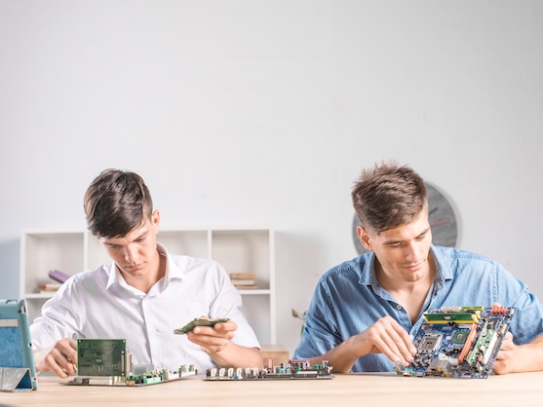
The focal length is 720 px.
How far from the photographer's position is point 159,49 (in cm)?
452

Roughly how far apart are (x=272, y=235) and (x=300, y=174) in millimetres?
465

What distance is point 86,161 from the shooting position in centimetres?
443

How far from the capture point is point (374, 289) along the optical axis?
222 centimetres

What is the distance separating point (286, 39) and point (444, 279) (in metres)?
2.69

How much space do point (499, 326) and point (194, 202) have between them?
2.80 m

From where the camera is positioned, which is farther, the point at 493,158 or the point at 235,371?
the point at 493,158

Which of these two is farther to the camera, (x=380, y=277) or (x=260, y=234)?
(x=260, y=234)

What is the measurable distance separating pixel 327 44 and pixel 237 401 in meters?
3.39

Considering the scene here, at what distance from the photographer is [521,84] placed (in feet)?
14.7

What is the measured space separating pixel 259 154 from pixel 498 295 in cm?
243

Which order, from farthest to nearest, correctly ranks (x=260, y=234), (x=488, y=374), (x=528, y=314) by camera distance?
1. (x=260, y=234)
2. (x=528, y=314)
3. (x=488, y=374)

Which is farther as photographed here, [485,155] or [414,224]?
[485,155]

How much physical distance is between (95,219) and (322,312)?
763 mm

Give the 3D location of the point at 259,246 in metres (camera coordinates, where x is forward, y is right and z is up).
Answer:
(4.37, -0.07, -0.26)

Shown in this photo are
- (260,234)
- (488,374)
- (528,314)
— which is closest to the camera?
(488,374)

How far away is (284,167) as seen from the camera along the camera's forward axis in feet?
14.5

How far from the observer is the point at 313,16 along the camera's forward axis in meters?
4.54

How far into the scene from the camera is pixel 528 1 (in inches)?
180

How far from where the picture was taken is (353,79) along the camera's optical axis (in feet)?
14.7

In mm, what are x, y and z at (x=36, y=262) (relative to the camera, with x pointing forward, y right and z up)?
(4309, -1410, -354)

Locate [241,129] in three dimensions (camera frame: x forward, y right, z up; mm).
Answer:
(4463, -187, 462)

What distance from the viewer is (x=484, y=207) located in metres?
4.41
